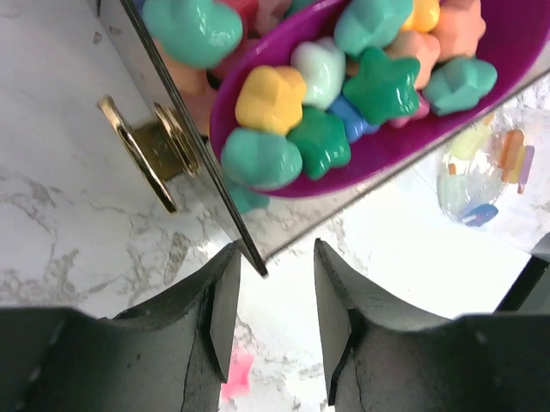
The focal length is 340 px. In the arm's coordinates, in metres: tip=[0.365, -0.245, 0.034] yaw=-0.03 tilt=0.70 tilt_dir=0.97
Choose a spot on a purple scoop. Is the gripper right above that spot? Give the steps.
Purple scoop: at (518, 25)
Spot straight below the gripper: (256, 230)
Gap right in the picture ≈ 0.077 m
Gap up in the picture ≈ 0.088 m
Picture right, in the arm's axes = (cos(yaw), sin(yaw)) = (cos(-0.03), sin(-0.03)) = (1.000, -0.030)
Picture up, in the arm's axes = (-sin(yaw), cos(yaw)) = (0.030, 1.000)
Move = gap right × picture right + gap up × picture up = 0.077 × (1.000, -0.030) + 0.088 × (0.030, 1.000) = (0.080, 0.086) m
New position = tip + move = (0.365, -0.245) + (0.080, 0.086) = (0.445, -0.159) m
Distance to move = √(0.080² + 0.086²) = 0.117 m
Lined up (within 0.02 m)? 0.117 ≥ 0.02, so no
